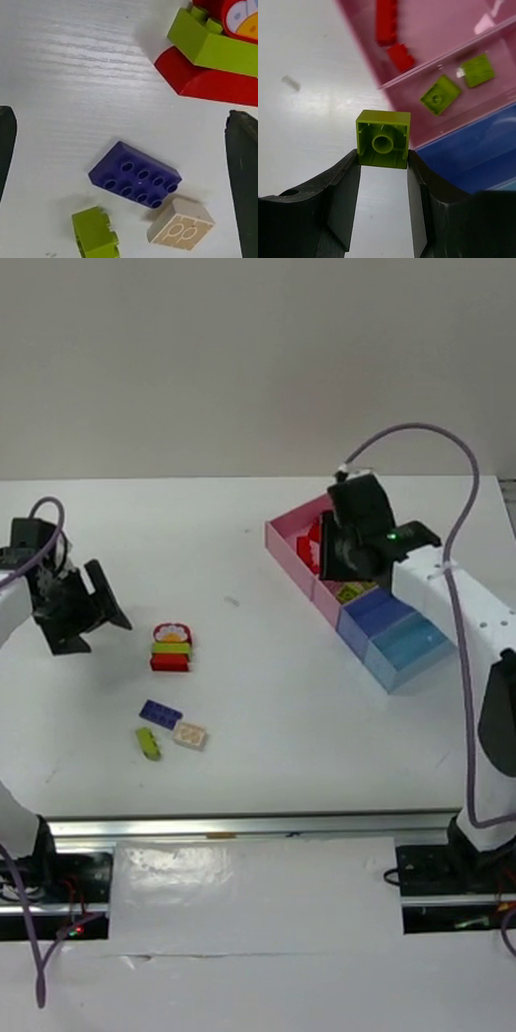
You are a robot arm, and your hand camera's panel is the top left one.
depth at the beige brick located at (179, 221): 31.6 centimetres.
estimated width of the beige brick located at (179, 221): 4.0 centimetres.
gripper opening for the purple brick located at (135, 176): 3.3 centimetres.
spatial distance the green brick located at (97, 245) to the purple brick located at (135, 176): 5.0 centimetres.
